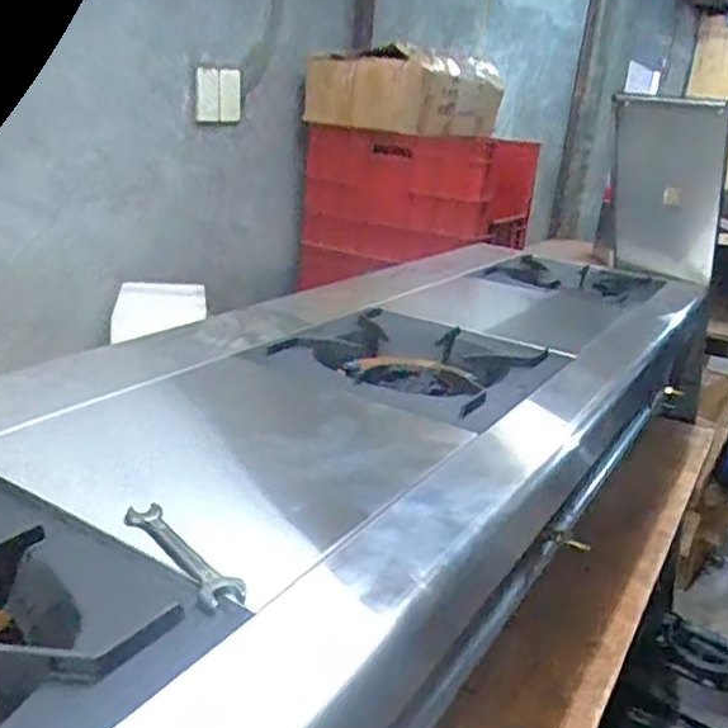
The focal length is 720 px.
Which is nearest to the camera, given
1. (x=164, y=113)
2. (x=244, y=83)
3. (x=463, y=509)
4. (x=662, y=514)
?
(x=463, y=509)

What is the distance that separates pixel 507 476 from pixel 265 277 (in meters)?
1.277

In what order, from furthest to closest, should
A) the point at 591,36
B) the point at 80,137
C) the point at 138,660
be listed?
the point at 591,36 → the point at 80,137 → the point at 138,660

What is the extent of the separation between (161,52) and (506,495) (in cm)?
119.1

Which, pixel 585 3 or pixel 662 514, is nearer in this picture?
pixel 662 514

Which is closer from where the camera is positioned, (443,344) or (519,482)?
(519,482)

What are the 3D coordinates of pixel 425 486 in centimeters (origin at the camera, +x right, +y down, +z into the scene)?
(4.7, 9.3, 54.7)

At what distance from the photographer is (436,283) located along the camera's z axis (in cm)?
126.8

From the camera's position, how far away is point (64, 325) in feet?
4.549

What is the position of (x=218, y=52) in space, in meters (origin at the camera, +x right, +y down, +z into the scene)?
(-0.305, -0.654, 1.519)

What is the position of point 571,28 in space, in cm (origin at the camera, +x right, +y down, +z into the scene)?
(74.6, -120.6, 258.8)

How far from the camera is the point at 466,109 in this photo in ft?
5.696

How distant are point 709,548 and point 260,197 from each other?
6.014ft

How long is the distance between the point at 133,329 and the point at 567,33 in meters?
2.079

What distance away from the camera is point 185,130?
1549 millimetres

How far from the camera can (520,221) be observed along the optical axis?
1.851 meters

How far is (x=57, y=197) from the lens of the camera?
1.358 meters

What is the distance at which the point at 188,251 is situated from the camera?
1.602 m

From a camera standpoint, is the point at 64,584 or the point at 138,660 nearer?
the point at 138,660

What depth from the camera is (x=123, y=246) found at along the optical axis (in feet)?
4.863

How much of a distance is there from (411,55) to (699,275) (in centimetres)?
74.4

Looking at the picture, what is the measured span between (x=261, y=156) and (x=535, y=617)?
1.291 m

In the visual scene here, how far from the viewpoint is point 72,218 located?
139.1cm
